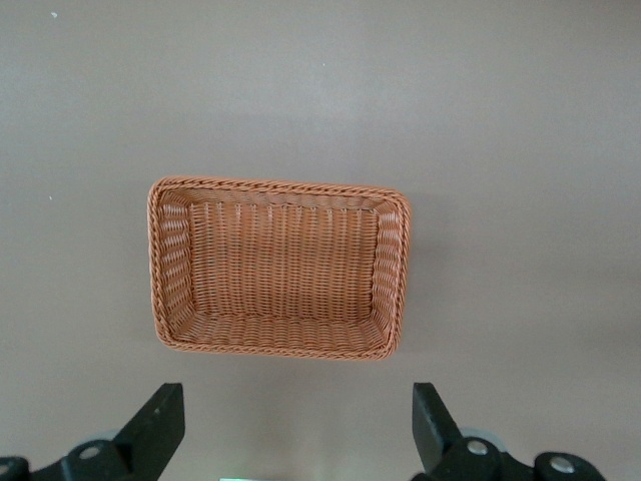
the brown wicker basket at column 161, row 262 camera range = 53 centimeters
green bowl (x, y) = not visible
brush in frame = no
